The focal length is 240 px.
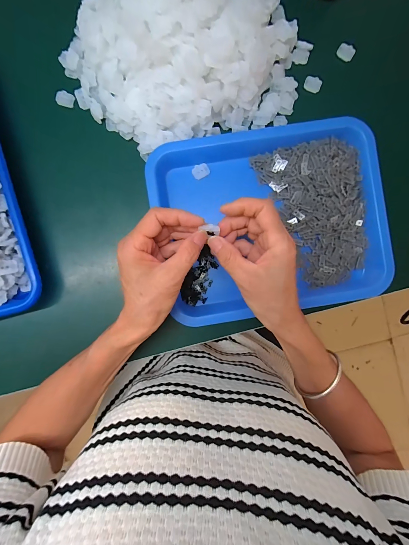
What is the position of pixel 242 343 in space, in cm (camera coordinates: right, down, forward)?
(6.2, 11.8, 40.4)

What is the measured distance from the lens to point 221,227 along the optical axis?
9.85 inches

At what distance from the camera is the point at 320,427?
0.238m

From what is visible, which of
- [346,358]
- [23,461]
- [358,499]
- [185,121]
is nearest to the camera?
[358,499]

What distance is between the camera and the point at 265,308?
0.741ft

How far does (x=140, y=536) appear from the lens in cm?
15.0

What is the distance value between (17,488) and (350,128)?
0.511 m

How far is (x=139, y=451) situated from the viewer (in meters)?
0.194

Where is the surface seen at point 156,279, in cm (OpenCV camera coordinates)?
(-4.4, 0.6, 22.1)

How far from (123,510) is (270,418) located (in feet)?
0.428

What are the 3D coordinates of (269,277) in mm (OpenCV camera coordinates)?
(59, 5, 220)

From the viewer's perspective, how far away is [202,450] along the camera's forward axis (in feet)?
0.645

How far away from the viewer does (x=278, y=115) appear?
0.320m

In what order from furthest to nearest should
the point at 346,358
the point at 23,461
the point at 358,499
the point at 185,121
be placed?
the point at 346,358, the point at 185,121, the point at 23,461, the point at 358,499

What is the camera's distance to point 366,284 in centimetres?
31.0

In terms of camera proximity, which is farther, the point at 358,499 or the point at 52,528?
the point at 358,499

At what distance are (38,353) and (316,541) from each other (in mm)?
337

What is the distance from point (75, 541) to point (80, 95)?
429 millimetres

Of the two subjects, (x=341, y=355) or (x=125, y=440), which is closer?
(x=125, y=440)

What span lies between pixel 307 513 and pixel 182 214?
0.242m

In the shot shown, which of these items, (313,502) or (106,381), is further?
(106,381)

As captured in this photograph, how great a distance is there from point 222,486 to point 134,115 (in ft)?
1.216

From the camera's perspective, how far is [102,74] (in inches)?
11.38
